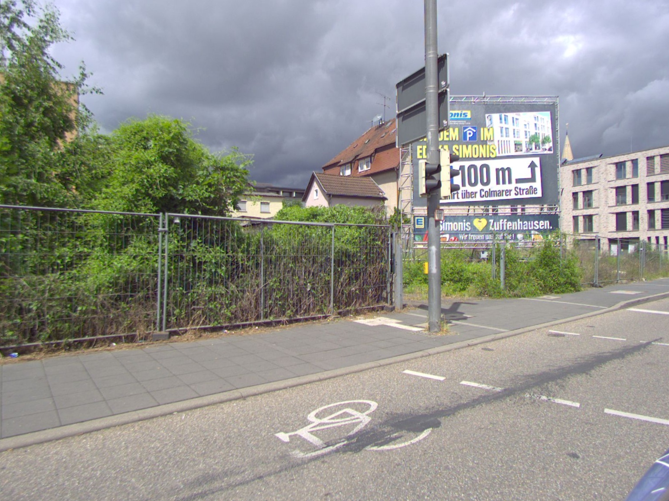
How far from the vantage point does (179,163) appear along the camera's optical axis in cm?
799

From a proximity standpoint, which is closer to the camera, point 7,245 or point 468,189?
point 7,245

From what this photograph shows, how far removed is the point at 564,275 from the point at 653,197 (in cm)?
5327

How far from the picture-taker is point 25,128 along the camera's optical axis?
7.64 metres

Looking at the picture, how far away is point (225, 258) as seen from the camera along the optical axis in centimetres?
883

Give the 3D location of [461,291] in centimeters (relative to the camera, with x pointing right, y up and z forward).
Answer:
(404, -126, 1388)

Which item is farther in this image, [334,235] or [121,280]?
[334,235]

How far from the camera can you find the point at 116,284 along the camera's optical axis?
21.8 ft

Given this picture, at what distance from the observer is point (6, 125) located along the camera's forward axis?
23.9 ft

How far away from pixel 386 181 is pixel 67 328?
111 ft

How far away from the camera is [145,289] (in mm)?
7120

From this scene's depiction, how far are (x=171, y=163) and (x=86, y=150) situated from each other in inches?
110

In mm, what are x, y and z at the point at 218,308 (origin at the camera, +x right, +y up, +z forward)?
(-2048, -982, 7548)

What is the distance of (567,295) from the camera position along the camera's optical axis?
13144mm

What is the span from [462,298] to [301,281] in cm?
600

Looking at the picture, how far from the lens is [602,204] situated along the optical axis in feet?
200

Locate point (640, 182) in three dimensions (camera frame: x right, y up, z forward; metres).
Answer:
(39.84, 8.47, 57.05)

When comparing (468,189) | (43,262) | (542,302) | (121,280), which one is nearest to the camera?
(121,280)

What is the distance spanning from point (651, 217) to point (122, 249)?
65.7 m

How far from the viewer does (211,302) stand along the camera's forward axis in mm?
7311

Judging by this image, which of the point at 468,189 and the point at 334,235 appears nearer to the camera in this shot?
the point at 334,235

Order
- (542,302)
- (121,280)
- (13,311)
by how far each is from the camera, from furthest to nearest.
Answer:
(542,302), (121,280), (13,311)

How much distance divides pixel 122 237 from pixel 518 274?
11.7 meters
